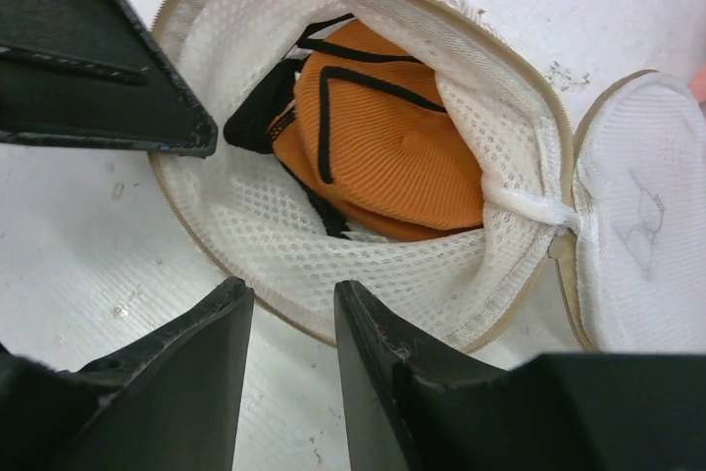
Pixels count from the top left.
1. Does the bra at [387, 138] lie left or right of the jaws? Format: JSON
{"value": "right"}
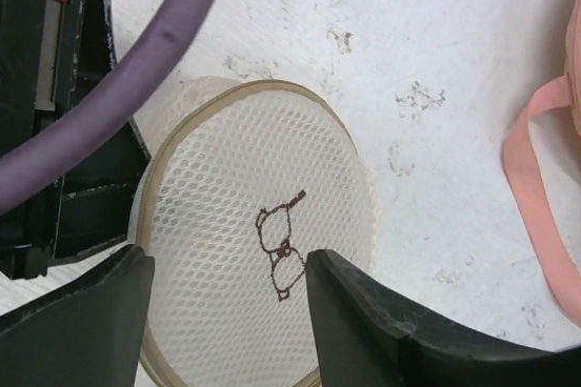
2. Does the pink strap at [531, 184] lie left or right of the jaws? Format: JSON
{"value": "right"}
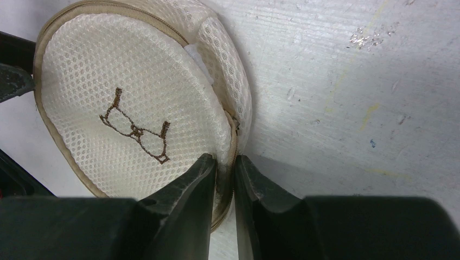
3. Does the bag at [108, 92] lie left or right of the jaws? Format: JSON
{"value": "left"}
